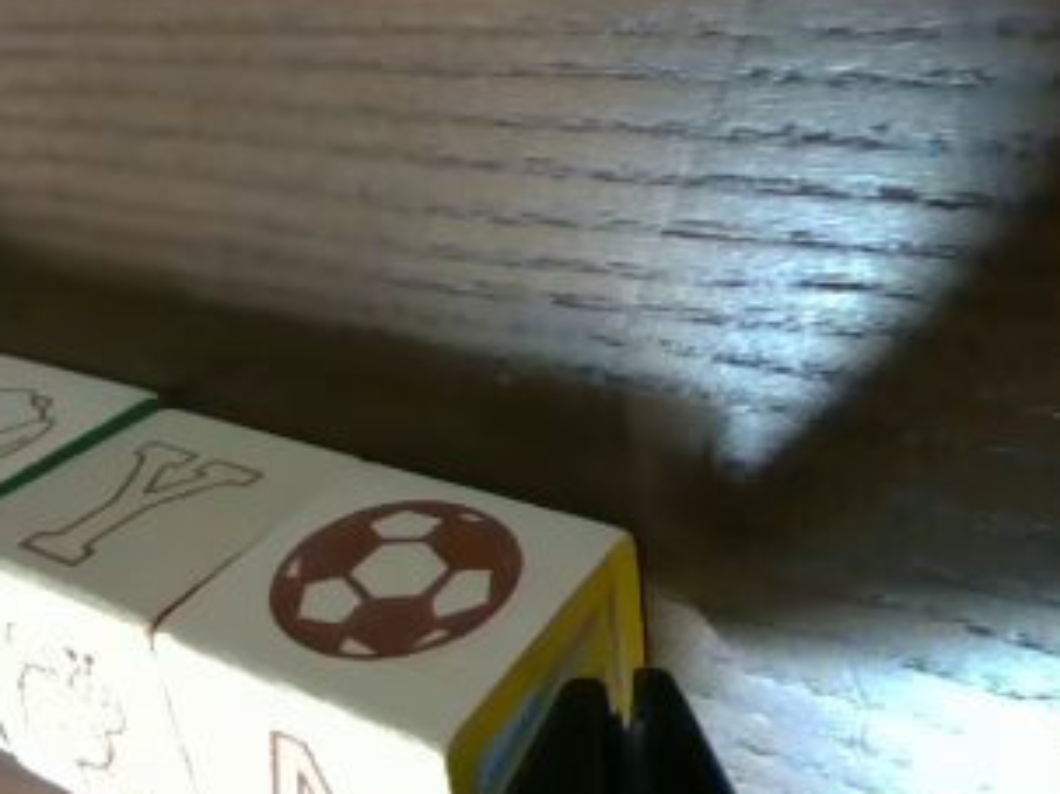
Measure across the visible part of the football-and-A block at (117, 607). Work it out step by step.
True span ≈ 3.8 cm
Endpoints: (66, 784), (173, 415)
Apparent span = √((173 − 66)² + (784 − 415)²) = 384 px
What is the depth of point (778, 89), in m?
0.08
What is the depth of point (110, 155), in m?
0.12
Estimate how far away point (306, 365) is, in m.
0.11
